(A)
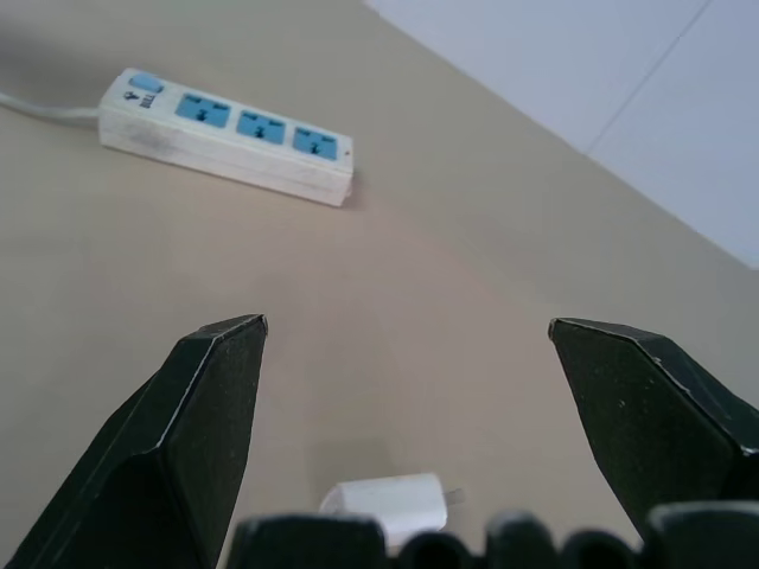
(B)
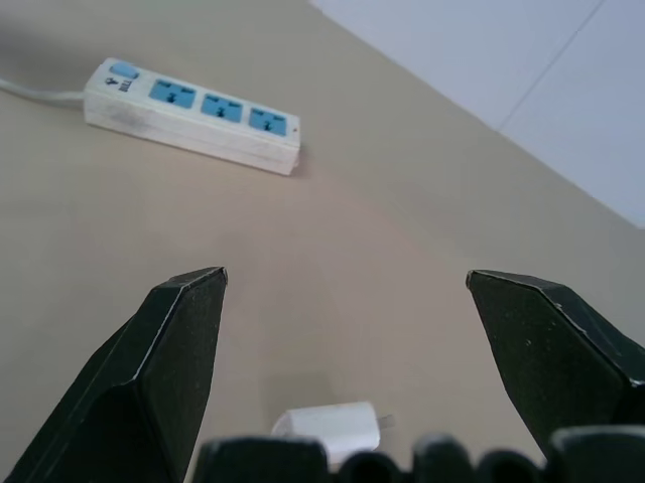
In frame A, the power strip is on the left.
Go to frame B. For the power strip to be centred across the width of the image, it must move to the right.
